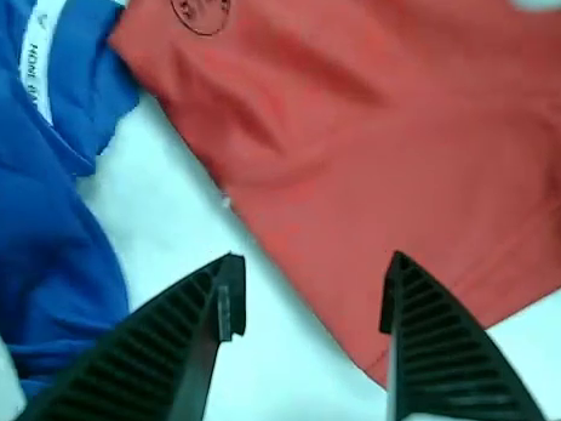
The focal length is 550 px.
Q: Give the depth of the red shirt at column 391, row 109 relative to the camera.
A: About 210 mm
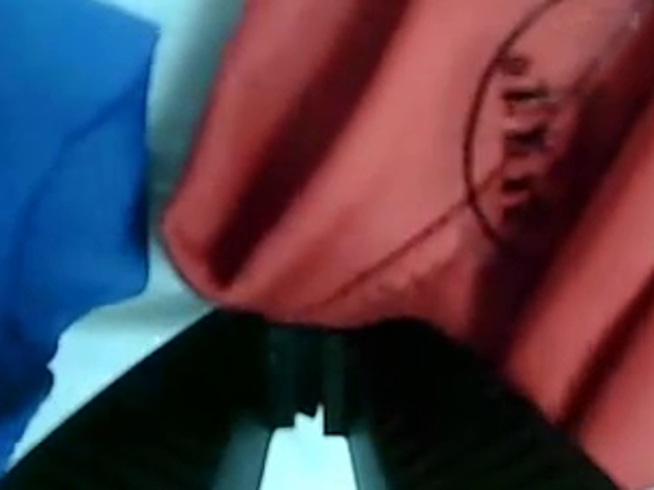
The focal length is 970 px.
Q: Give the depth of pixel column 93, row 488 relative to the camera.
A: About 95 mm
